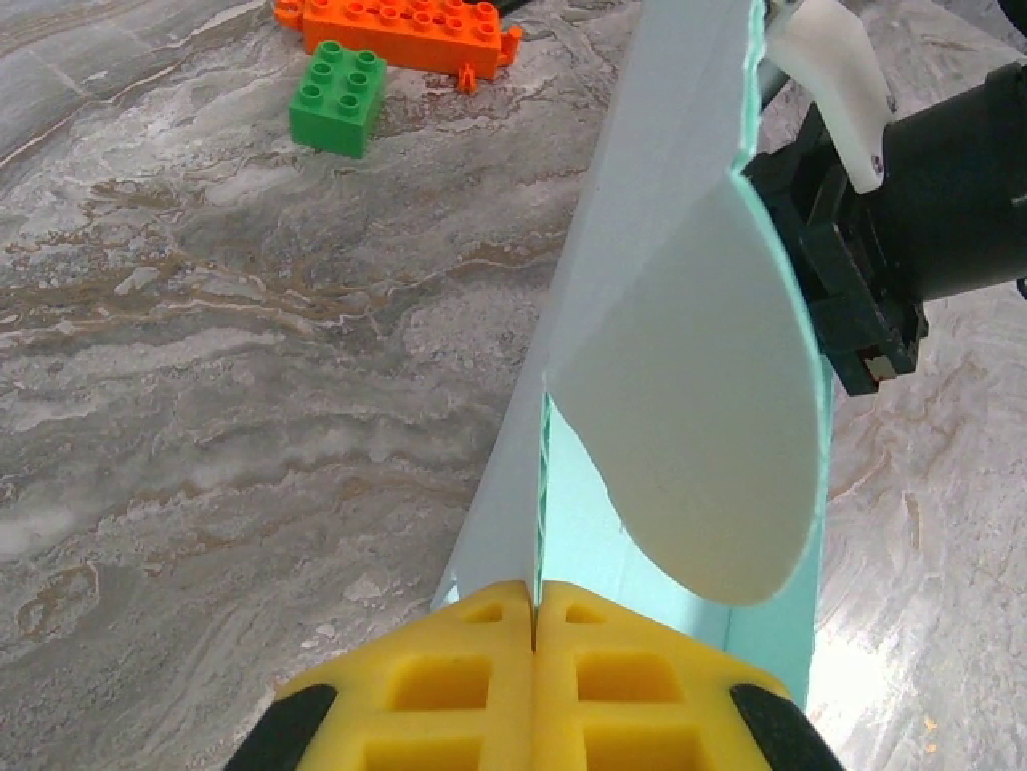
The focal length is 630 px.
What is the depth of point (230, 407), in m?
0.22
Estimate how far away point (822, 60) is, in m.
0.16
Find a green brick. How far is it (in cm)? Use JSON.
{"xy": [339, 98], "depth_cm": 26.9}
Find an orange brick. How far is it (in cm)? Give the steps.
Location: (403, 23)
Endpoints: (284, 22), (515, 53)
Size in pixels = √((515 - 284)² + (53 - 22)²) = 233 px
True size ≈ 11.6 cm
Distance from the camera = focal length × true size / size in pixels = 630 × 11.6 / 233 = 31.4 cm
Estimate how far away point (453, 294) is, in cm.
26.2
